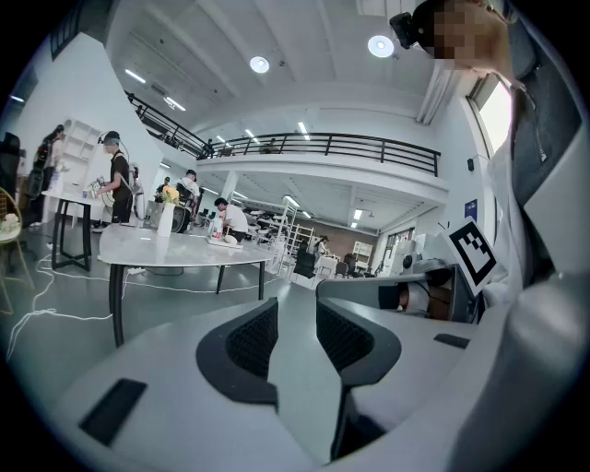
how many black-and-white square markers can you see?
one
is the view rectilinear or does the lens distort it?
strong fisheye distortion, dark corners
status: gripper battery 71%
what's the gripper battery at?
71%
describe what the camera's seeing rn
A fisheye view past two gripper jaws of a bright, high-ceilinged workspace with a railed upper level, where several people are working around white tables.
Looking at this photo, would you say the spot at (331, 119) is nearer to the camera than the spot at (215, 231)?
Nope
